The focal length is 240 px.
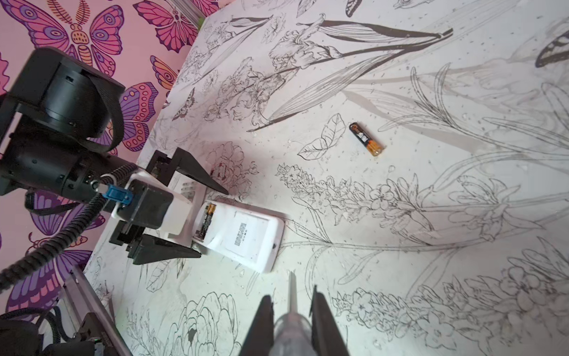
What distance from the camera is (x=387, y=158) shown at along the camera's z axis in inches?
8.67

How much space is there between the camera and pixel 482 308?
14.9cm

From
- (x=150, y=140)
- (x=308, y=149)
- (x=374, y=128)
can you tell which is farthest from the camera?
(x=150, y=140)

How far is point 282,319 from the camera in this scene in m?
0.083

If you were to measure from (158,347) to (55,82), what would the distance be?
30.3cm

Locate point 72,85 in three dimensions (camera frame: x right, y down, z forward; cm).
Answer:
(-19.0, -7.8, 21.8)

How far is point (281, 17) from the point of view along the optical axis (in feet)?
1.440

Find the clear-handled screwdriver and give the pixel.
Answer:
(291, 335)

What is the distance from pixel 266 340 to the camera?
6.9 cm

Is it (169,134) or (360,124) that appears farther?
(169,134)

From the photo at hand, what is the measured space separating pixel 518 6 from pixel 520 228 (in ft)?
0.600

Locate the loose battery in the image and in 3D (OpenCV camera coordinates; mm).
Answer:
(366, 139), at (80, -36, 229)

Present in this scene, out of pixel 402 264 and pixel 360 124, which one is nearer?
pixel 402 264

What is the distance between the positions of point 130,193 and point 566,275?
0.321 m

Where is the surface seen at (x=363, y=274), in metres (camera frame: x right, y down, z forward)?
(0.066, 0.075, 0.197)

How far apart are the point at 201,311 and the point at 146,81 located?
2.044 ft

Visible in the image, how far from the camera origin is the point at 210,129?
44.2cm

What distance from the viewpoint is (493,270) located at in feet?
0.496

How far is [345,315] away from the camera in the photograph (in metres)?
0.195
